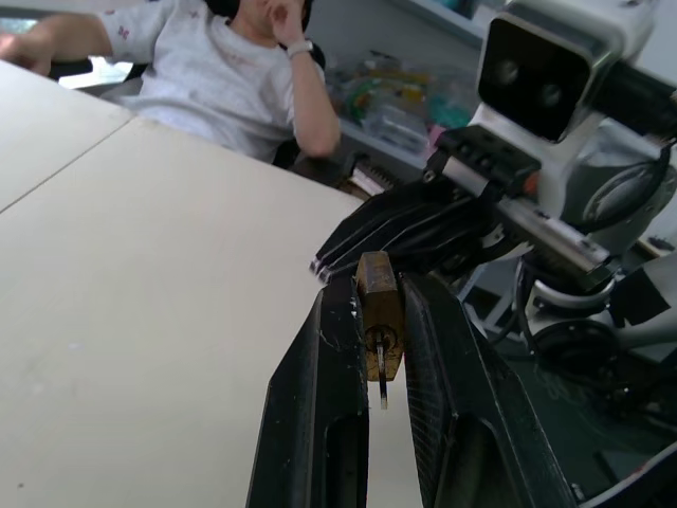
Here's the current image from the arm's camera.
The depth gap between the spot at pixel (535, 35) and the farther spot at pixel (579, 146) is 0.042 m.
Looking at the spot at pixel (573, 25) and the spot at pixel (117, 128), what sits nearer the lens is the spot at pixel (573, 25).
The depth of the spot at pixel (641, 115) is 0.141 m.
